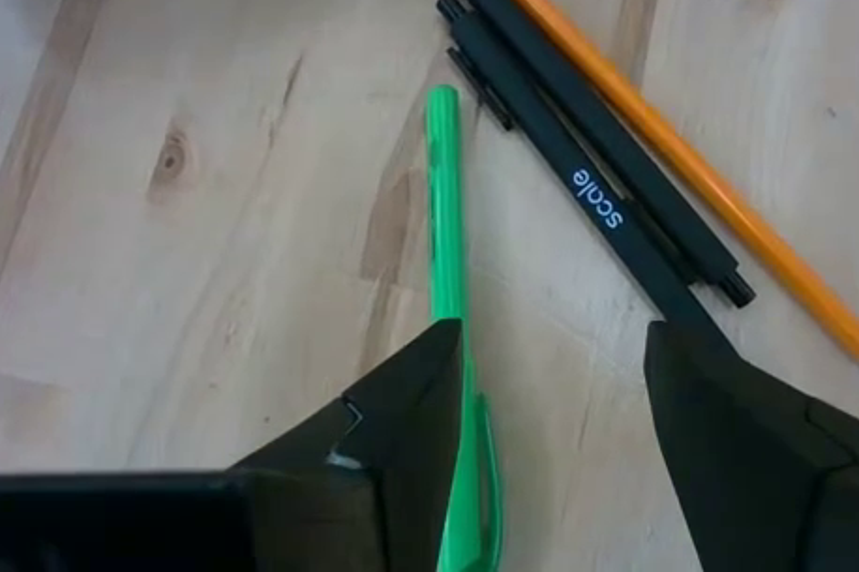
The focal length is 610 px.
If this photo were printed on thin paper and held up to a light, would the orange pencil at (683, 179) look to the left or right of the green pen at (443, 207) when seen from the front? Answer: Right
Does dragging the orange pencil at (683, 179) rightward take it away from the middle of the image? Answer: Yes
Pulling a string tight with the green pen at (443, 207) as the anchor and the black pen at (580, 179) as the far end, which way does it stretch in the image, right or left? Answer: Right
